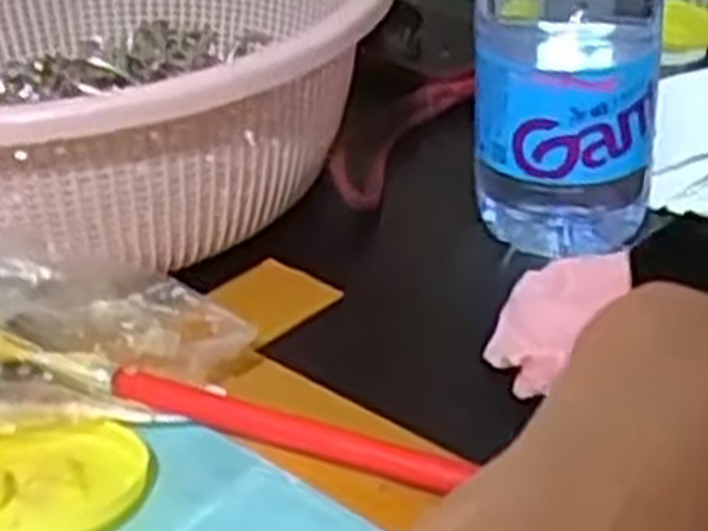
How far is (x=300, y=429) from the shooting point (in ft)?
1.264

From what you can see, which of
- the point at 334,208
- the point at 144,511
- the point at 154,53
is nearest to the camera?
the point at 144,511

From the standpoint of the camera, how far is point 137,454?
1.281 ft

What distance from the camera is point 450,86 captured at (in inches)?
23.75

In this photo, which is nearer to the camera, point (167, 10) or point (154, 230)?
point (154, 230)

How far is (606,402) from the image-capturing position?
0.255 meters

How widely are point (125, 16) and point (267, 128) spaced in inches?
8.59

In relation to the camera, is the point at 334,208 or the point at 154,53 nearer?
the point at 334,208

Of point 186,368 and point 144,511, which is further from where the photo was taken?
point 186,368

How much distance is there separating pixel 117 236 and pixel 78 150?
0.038 meters

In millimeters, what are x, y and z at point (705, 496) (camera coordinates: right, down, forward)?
(68, 45, 237)

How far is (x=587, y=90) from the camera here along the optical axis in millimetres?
448

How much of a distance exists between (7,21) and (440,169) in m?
0.254

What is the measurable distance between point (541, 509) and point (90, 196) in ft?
0.790

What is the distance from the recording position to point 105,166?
1.392 ft

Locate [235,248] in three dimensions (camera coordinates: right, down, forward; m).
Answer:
(-0.049, -0.007, 0.498)

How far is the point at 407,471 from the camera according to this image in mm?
375

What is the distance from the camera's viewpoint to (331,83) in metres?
0.483

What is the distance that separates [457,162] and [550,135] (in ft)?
0.304

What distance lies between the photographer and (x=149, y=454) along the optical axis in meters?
0.391

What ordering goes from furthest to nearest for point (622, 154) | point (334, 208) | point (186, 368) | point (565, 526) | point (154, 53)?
1. point (154, 53)
2. point (334, 208)
3. point (622, 154)
4. point (186, 368)
5. point (565, 526)

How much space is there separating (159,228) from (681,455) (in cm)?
25.2

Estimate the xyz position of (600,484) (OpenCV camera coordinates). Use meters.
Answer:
(0.049, 0.043, 0.240)
